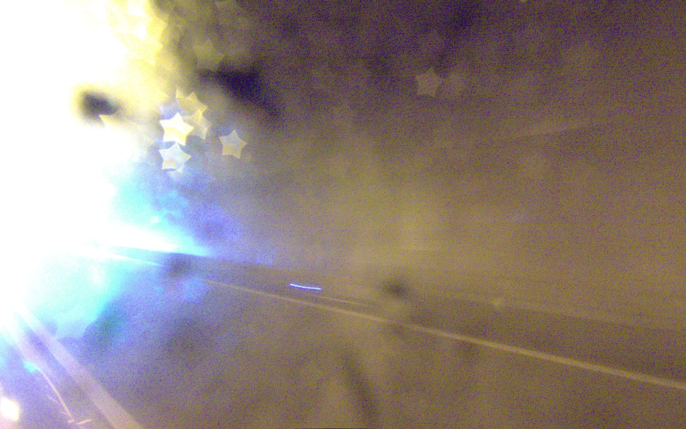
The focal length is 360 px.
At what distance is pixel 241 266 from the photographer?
10408 millimetres

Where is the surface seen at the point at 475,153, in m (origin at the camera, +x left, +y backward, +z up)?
(-2.32, -6.00, 0.98)

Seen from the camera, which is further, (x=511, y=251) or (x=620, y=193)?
(x=511, y=251)

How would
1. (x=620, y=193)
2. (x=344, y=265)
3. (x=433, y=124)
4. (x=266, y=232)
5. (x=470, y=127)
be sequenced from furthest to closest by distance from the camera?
(x=266, y=232)
(x=344, y=265)
(x=433, y=124)
(x=470, y=127)
(x=620, y=193)

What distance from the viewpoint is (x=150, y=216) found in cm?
1592

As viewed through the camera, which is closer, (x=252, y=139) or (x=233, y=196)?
(x=252, y=139)

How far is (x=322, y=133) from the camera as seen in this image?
8.26 metres

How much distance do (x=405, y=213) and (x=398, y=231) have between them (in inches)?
14.2

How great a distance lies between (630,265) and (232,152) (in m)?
9.59

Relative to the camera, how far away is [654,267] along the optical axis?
4442mm

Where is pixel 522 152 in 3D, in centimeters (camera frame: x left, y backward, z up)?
(-285, -551, 91)

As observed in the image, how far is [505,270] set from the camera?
558 centimetres

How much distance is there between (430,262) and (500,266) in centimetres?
121

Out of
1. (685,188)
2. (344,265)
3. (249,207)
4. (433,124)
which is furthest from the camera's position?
(249,207)

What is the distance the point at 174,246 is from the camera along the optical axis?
13595 mm

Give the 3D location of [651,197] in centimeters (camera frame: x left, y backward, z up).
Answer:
(-397, -452, 19)

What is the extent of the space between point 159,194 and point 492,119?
13625 mm

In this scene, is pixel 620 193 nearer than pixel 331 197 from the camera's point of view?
Yes

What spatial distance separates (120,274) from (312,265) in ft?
17.7

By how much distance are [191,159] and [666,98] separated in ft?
40.5

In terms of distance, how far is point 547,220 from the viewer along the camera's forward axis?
17.3ft

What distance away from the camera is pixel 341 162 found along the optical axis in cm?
804

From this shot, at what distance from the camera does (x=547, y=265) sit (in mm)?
5217
